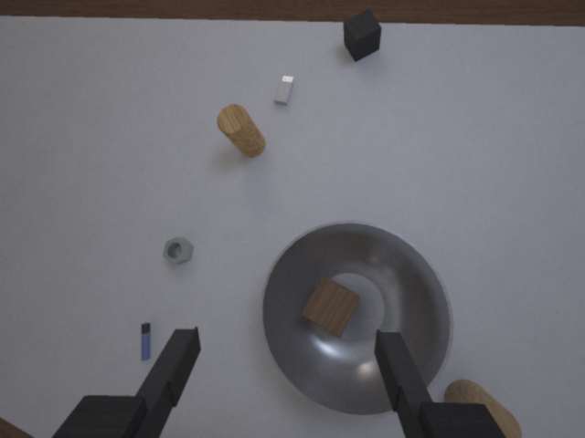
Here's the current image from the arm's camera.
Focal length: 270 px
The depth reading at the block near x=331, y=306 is 0.27 m.
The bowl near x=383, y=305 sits 0.30 m from the camera.
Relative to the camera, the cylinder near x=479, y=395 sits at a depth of 0.23 m.
